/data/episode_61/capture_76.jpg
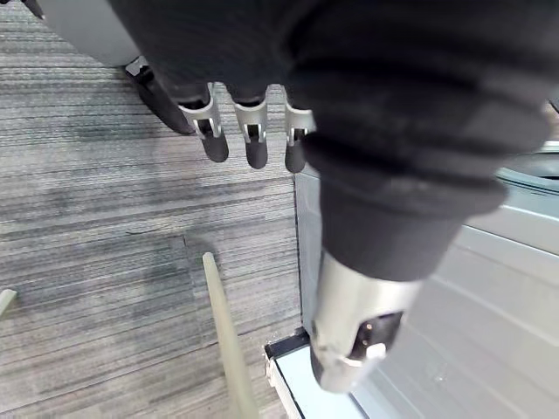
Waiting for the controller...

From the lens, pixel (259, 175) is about 23.0 inches away.
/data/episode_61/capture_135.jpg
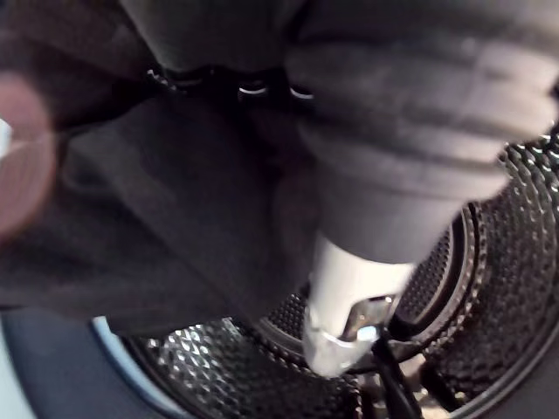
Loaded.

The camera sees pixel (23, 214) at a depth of 3.4 inches.
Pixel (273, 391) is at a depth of 15.1 inches.
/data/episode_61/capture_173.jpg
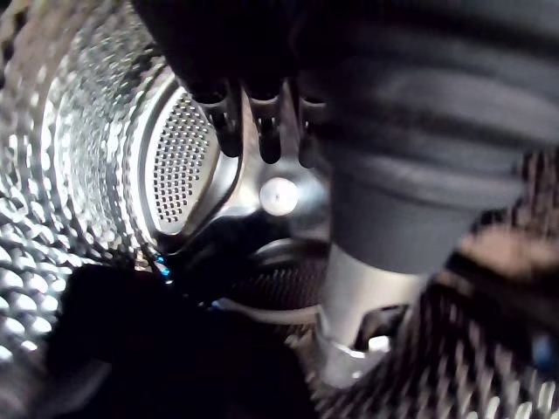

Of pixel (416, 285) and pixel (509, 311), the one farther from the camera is pixel (509, 311).
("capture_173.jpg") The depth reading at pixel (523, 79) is 1.5 inches.
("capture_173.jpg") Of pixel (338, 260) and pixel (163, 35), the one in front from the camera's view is pixel (163, 35).
